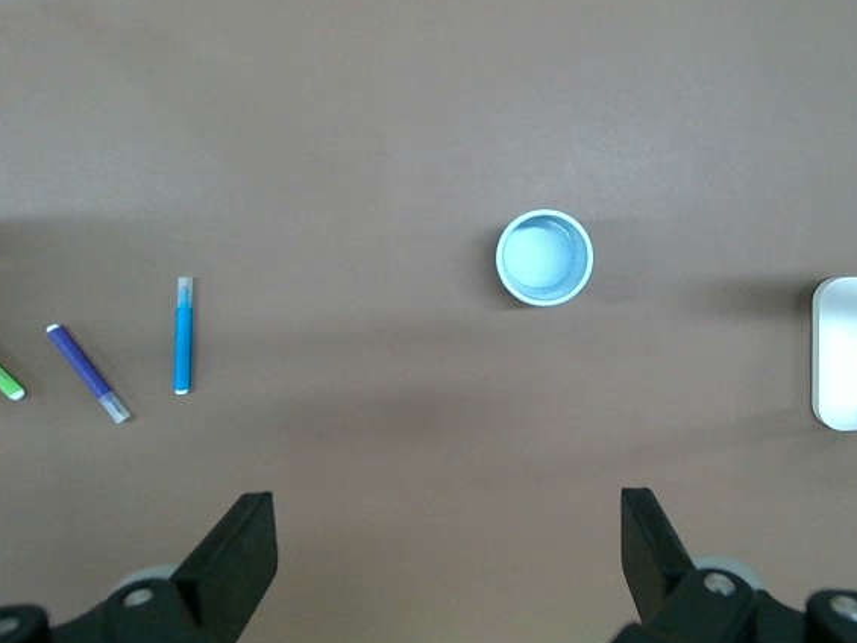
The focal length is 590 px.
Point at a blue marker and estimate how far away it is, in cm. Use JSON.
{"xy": [56, 332], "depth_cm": 64.9}
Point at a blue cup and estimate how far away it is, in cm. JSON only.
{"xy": [546, 246], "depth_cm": 62.8}
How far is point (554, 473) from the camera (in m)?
0.666
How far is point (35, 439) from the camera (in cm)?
67.1
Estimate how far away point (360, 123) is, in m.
0.635
